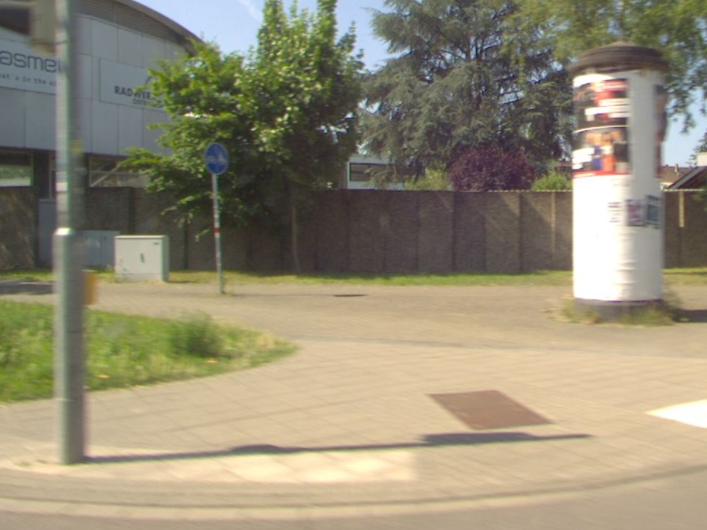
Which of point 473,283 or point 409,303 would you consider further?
point 473,283

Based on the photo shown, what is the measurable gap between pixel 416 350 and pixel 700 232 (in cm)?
1625

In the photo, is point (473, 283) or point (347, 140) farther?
point (347, 140)

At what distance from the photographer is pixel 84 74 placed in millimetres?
5127

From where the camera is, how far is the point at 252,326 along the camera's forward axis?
35.9 ft

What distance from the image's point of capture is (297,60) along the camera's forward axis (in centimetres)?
2028

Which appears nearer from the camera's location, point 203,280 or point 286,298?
point 286,298

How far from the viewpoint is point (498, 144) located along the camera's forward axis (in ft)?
152

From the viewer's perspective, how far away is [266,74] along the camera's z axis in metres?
19.7

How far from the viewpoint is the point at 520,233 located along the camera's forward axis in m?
22.6

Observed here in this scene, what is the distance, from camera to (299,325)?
1178cm

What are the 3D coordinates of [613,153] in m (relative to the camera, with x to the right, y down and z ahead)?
(4.03, -1.66, 11.46)

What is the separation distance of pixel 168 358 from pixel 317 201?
1578 centimetres

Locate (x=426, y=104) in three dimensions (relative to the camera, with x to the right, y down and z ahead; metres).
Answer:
(4.20, -8.76, 43.65)

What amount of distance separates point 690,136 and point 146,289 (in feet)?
42.7

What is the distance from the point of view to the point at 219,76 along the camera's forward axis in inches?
823

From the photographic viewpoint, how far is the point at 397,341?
33.0 feet

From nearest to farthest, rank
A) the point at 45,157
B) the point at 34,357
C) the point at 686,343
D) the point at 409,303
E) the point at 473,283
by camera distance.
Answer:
the point at 34,357
the point at 686,343
the point at 409,303
the point at 473,283
the point at 45,157

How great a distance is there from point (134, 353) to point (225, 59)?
15.2 metres

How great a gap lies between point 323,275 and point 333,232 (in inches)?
135

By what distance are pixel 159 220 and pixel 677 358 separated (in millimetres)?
18966

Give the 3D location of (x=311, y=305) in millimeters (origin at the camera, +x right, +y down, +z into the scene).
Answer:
(-696, 679, 14247)

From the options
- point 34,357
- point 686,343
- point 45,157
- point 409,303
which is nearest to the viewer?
point 34,357
